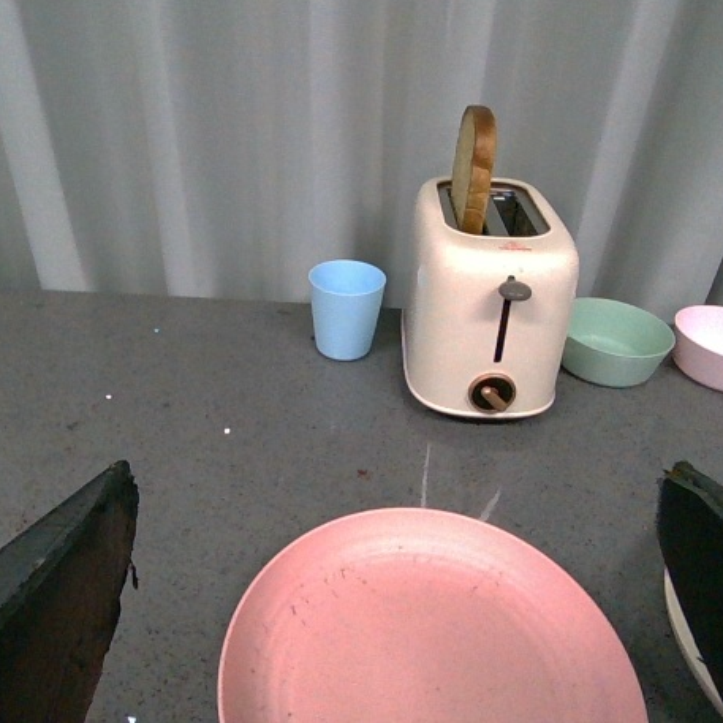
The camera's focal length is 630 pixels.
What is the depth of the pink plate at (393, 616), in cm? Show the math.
True size ≈ 21.9 cm
Edge pixels: (233, 615), (603, 615)
Apparent size = 603 - 233 = 370 px
Distance = focal length · true size / apparent size = 630 · 21.9 / 370 = 37.3 cm
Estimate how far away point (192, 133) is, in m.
0.658
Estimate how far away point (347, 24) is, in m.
0.604
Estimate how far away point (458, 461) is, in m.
0.530
